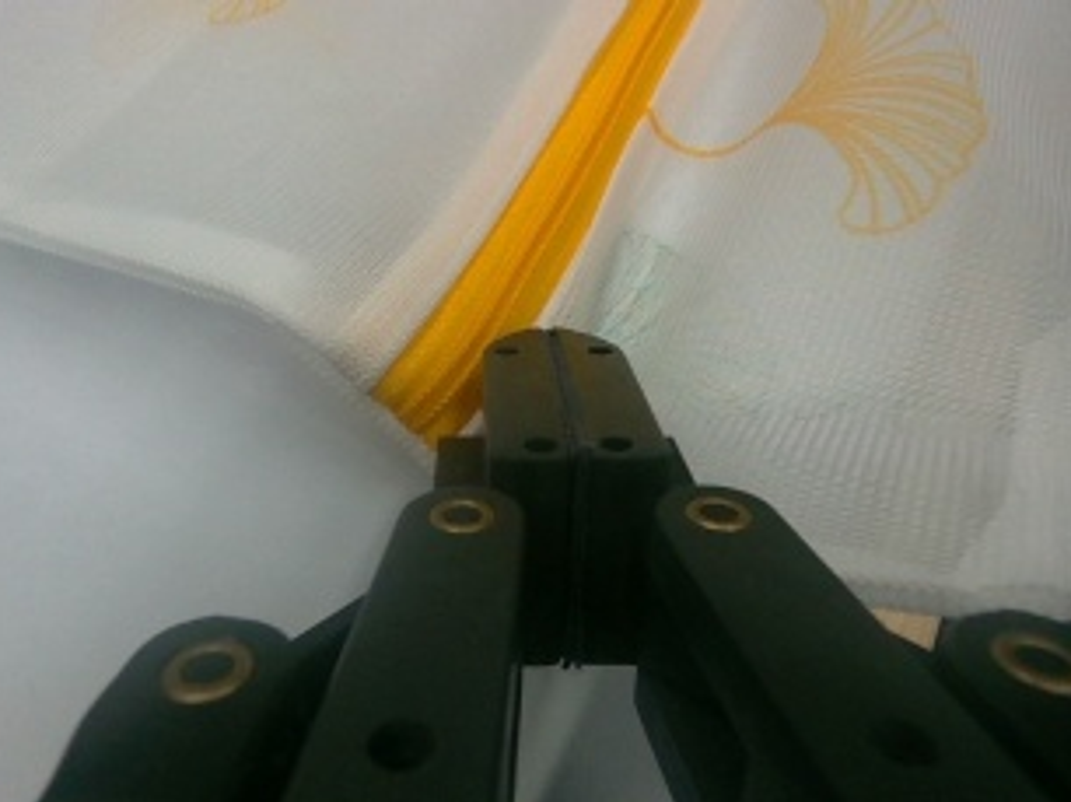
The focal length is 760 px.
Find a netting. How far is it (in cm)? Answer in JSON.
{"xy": [841, 351], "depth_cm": 10.6}
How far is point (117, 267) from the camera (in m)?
0.121
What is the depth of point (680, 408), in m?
0.104
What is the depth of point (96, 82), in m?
0.141
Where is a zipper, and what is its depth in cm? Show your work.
Position in the image: (554, 218)
Edge pixels: (516, 190), (584, 234)
Apparent span = sqrt((584 - 516)^2 + (234 - 190)^2) = 81 px
Physical span ≈ 1.3 cm
Distance = focal length * physical span / apparent span = 760 * 1.3 / 81 = 12.2 cm
